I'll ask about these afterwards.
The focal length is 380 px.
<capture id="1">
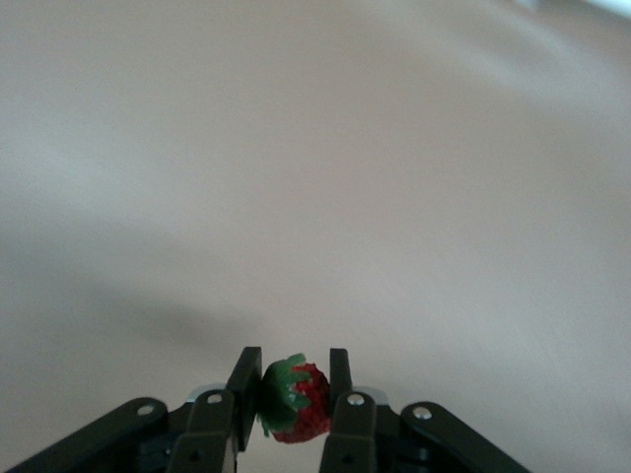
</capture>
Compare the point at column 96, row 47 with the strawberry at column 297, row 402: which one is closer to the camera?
strawberry at column 297, row 402
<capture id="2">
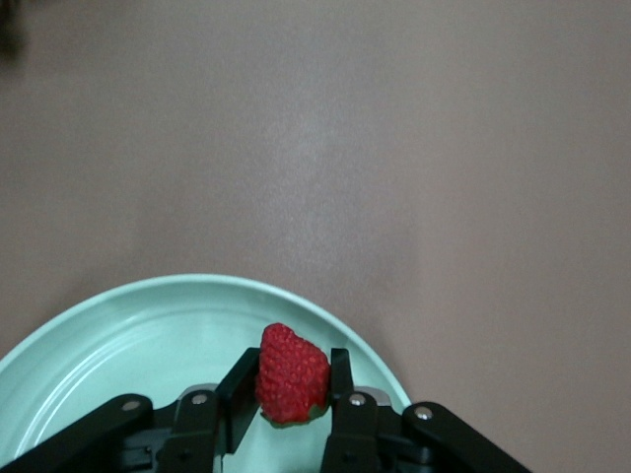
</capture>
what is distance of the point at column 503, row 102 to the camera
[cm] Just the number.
21.6
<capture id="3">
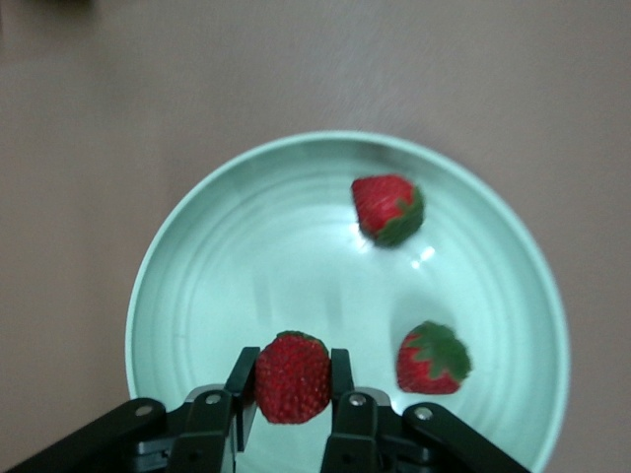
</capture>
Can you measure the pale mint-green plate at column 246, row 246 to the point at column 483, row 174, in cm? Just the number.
12.5
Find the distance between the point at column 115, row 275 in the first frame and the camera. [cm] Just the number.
26.1
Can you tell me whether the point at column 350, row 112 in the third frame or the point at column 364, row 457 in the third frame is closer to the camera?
point at column 364, row 457 in the third frame
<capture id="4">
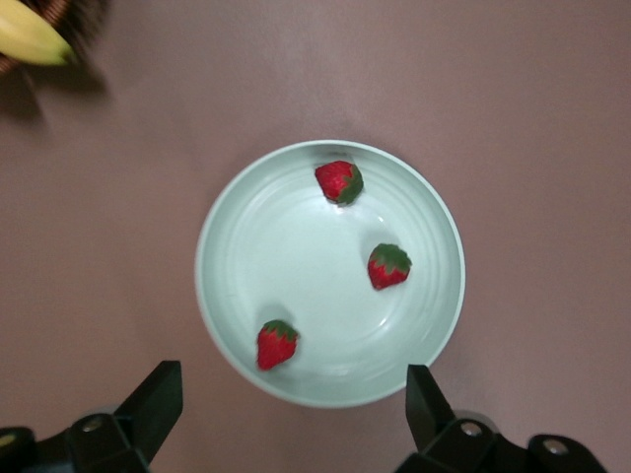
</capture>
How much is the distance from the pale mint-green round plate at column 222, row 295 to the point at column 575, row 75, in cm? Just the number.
31.4
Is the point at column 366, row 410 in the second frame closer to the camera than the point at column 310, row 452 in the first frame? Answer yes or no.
Yes
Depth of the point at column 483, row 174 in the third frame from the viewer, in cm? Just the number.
19.1
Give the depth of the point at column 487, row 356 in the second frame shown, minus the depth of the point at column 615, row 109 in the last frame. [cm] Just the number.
-8.9
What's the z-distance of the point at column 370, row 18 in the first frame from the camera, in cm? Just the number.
29.9
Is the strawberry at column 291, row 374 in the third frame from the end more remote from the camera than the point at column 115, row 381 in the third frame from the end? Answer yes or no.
No
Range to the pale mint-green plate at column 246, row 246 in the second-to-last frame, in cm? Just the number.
19.8
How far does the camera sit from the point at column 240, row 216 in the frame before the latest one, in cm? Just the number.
19.4
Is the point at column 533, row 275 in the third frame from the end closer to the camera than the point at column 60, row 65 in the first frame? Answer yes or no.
Yes
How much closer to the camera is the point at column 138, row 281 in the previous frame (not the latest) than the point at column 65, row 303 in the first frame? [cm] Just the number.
7.2
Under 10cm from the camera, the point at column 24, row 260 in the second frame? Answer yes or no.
No
